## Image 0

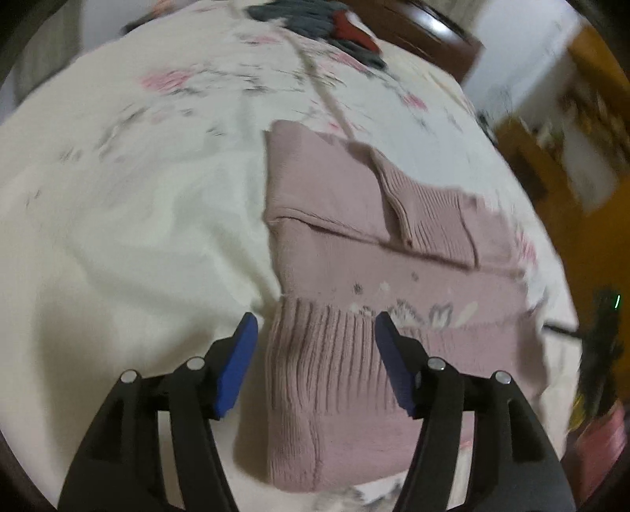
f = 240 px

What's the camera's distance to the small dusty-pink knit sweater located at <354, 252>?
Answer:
23cm
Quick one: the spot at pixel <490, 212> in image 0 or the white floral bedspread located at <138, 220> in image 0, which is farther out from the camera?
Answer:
the spot at pixel <490, 212> in image 0
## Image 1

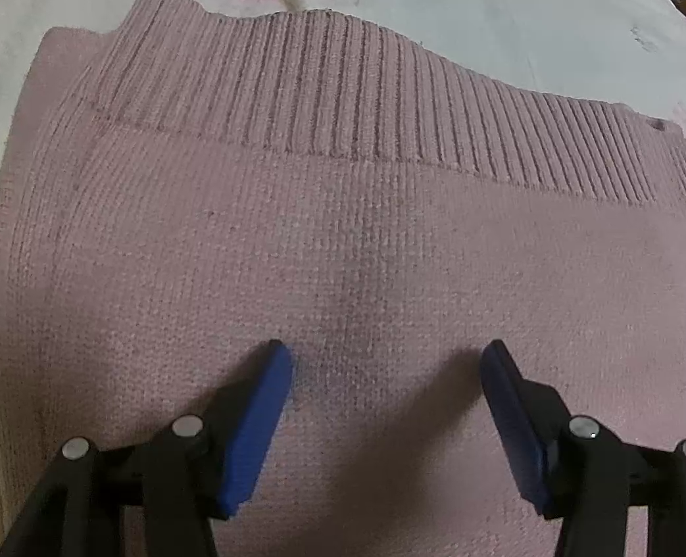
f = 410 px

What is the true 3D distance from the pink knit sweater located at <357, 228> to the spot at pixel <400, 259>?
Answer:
2cm
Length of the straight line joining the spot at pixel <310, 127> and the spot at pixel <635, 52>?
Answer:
38cm
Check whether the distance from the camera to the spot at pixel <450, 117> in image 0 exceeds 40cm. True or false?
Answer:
true
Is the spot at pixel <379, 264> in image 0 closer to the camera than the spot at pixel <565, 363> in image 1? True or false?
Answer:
false
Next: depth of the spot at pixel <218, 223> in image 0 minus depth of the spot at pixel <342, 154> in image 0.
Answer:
-12cm
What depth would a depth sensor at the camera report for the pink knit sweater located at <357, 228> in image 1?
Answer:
13cm
